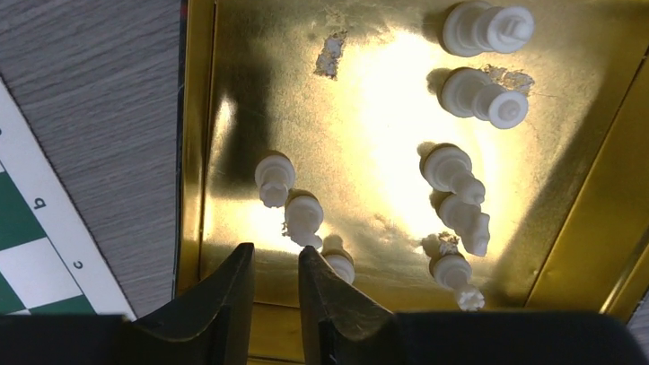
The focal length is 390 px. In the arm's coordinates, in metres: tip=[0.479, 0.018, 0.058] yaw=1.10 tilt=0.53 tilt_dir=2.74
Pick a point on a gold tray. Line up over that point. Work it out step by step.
Gold tray: at (570, 169)
Where the gripper would land: (278, 216)
Gap right in the picture ≈ 0.131 m
Gap up in the picture ≈ 0.025 m
Picture right, in the arm's axes = (cos(yaw), sin(yaw)) = (cos(1.10), sin(1.10)) = (0.454, 0.891)
Picture up, in the arm's axes = (-sin(yaw), cos(yaw)) = (-0.891, 0.454)
Move = gap right × picture right + gap up × picture up = 0.131 × (0.454, 0.891) + 0.025 × (-0.891, 0.454) = (0.037, 0.128) m
Goal = tip + move = (0.479, 0.018) + (0.037, 0.128) = (0.516, 0.146) m
Length of the move = √(0.037² + 0.128²) = 0.133 m
Lined up before the move (within 0.02 m)? 0.133 ≥ 0.02, so no
